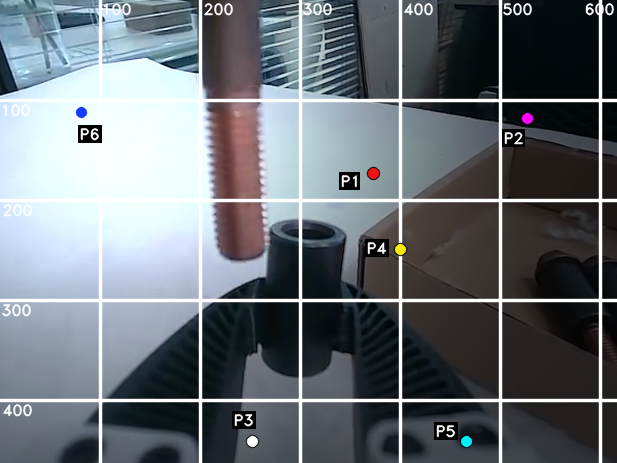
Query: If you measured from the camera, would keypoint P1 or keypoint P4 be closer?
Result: keypoint P4
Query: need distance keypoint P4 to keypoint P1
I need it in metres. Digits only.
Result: 0.165
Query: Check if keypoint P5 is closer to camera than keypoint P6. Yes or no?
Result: yes
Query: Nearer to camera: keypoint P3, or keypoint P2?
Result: keypoint P3
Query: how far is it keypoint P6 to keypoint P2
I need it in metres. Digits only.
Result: 0.622
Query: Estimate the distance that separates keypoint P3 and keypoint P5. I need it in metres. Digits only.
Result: 0.114
